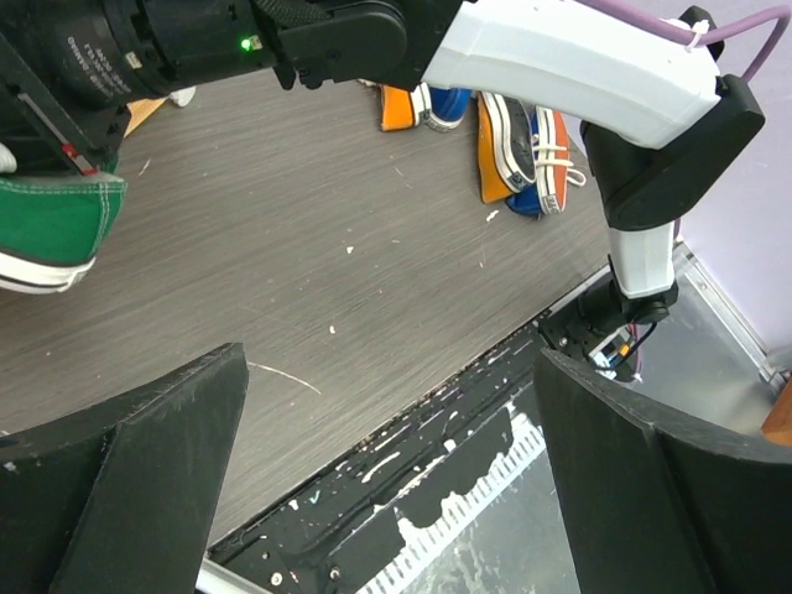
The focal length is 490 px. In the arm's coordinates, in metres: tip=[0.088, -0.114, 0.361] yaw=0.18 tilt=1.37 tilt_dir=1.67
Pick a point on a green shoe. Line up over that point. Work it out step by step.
Green shoe: at (56, 219)
Going straight down, the gripper lands at: (246, 480)
Error right in the picture ≈ -0.146 m
Error up in the picture ≈ 0.109 m
Picture right, in the arm's axes = (cos(yaw), sin(yaw)) = (cos(0.18), sin(0.18)) = (0.984, 0.179)
Picture up, in the arm's axes = (-sin(yaw), cos(yaw)) = (-0.179, 0.984)
Move = error right · picture right + error up · picture up = -0.146 · (0.984, 0.179) + 0.109 · (-0.179, 0.984) = (-0.163, 0.081) m
Goal = tip + move = (0.088, -0.114) + (-0.163, 0.081) = (-0.075, -0.033) m
Distance to move = √((-0.163)² + 0.081²) = 0.182 m
Lined up to begin with (within 0.02 m)? 0.182 ≥ 0.02, so no
